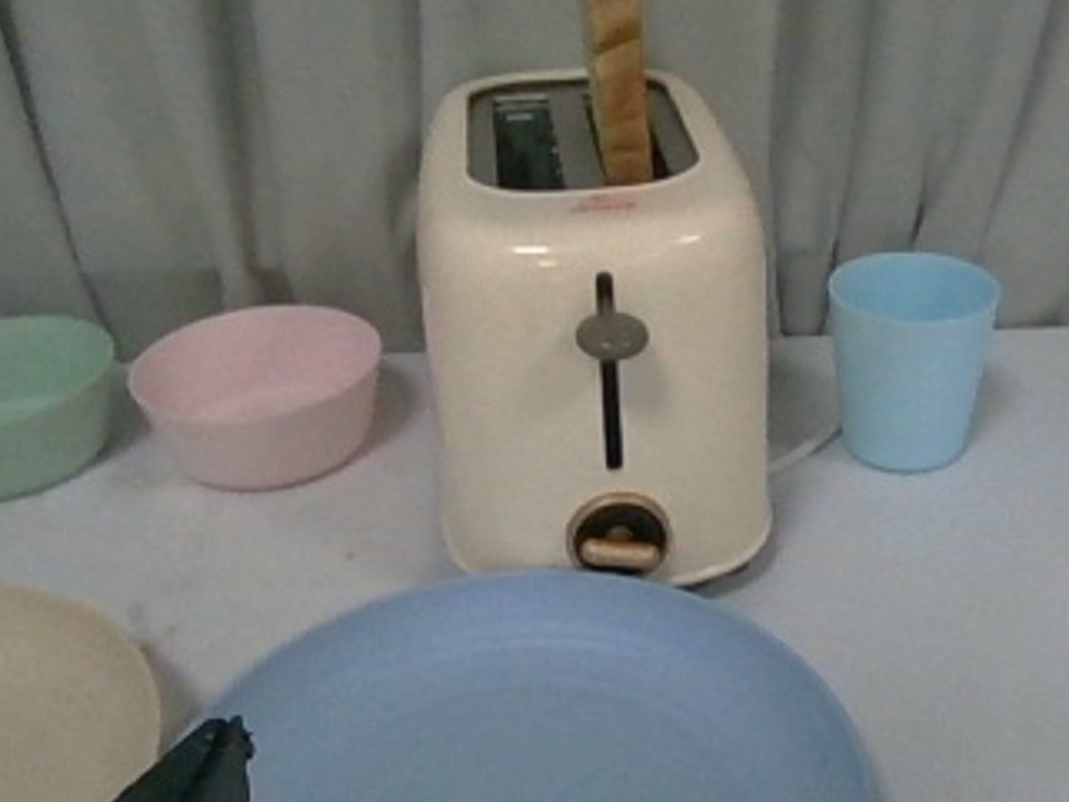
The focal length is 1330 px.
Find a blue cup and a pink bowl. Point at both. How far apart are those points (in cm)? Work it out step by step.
Blue cup: at (907, 410), depth ≈ 59.3 cm
Pink bowl: at (284, 430), depth ≈ 59.7 cm
Difference across the image ≈ 27.9 cm
Depth difference = 59.7 - 59.3 = 0.4 cm
Total distance = √(difference across the image² + depth difference²) = √(27.9² + 0.4²) = 27.9 cm
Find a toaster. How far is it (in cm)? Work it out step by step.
Location: (597, 314)
Edge pixels: (427, 335), (763, 322)
Size in the image = √((763 - 427)² + (335 - 322)²) = 336 px
True size ≈ 12.4 cm
Distance from the camera = focal length · true size / size in the image = 1330 · 12.4 / 336 = 49.1 cm
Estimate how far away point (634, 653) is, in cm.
49.1
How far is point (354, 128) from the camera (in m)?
0.632
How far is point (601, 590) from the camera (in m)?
0.499
